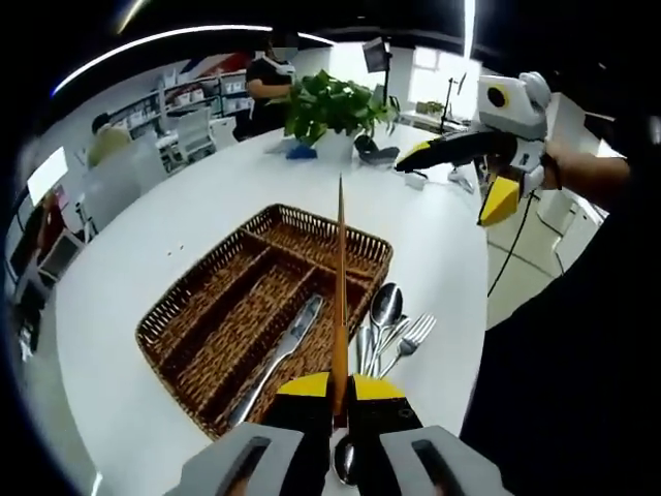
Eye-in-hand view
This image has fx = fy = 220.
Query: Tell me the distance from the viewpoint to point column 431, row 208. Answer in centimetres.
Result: The camera is 52.3 cm from point column 431, row 208.
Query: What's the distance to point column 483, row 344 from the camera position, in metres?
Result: I'd say 0.279 m.
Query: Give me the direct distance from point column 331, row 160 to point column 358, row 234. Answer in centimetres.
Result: About 47.5 cm, straight-line.
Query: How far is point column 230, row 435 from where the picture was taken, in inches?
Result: Roughly 1.8 in.
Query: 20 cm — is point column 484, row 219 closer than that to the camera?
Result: Yes.
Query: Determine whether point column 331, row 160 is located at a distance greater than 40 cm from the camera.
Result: Yes.
